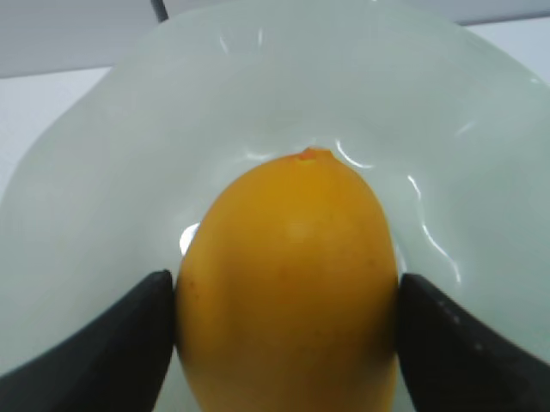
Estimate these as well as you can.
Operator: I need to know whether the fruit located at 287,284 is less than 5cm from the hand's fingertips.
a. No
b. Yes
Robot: b
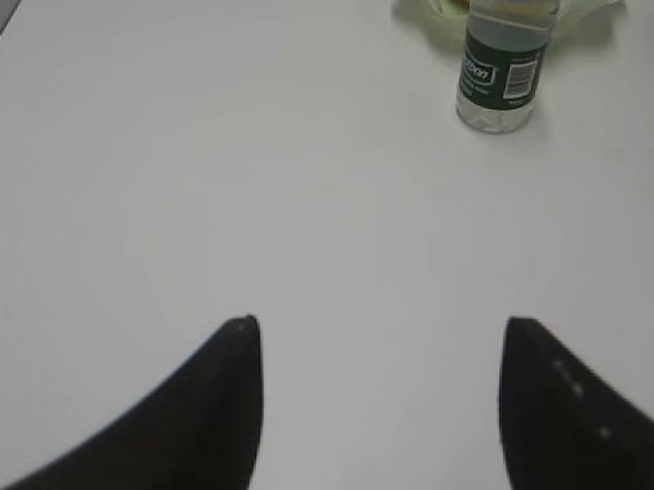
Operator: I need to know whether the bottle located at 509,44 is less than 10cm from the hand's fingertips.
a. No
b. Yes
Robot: a
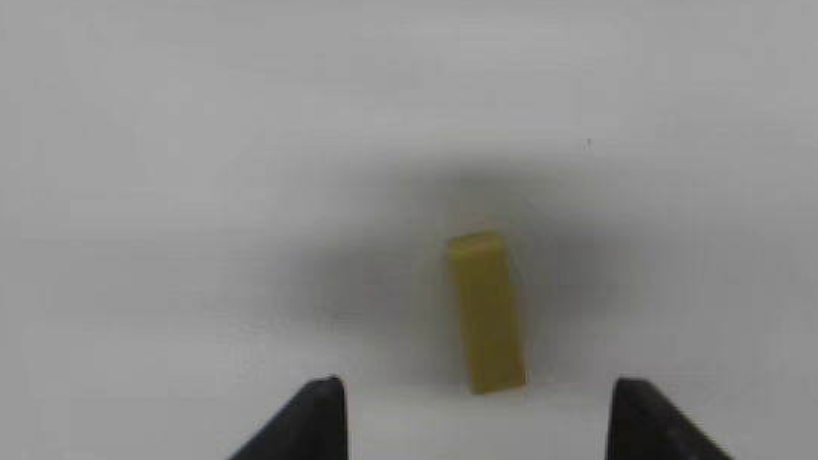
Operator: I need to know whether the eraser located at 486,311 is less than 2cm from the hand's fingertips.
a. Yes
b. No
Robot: b
